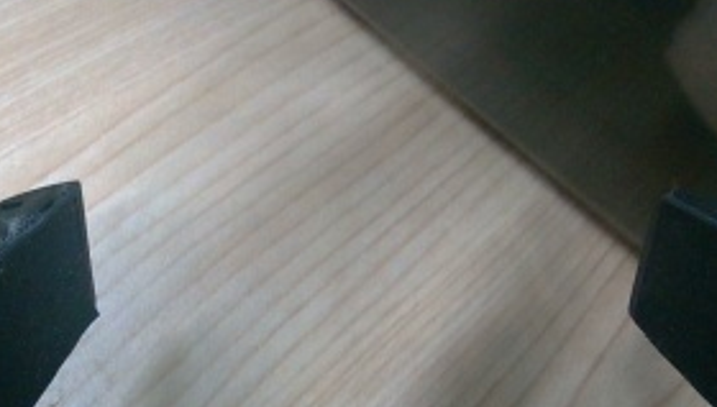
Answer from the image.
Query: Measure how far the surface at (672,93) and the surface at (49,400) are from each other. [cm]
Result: 12.4 cm
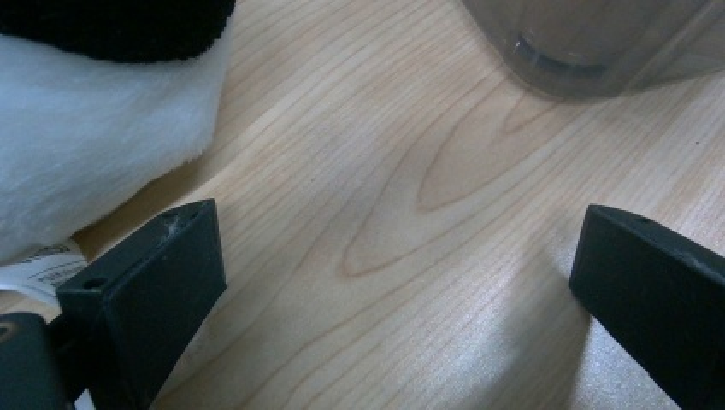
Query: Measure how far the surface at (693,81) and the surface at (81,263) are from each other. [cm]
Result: 19.2 cm
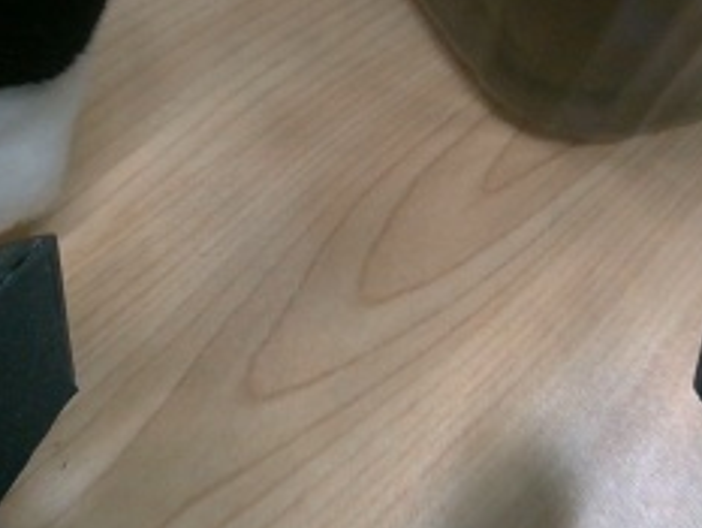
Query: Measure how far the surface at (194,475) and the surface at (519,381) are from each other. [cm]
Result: 6.0 cm
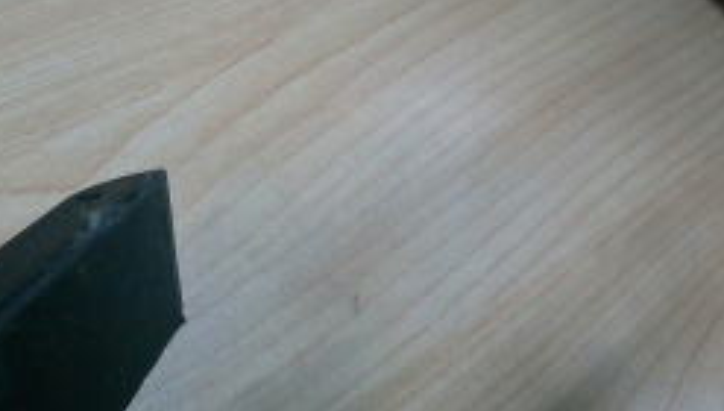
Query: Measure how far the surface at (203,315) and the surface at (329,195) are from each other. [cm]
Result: 3.6 cm
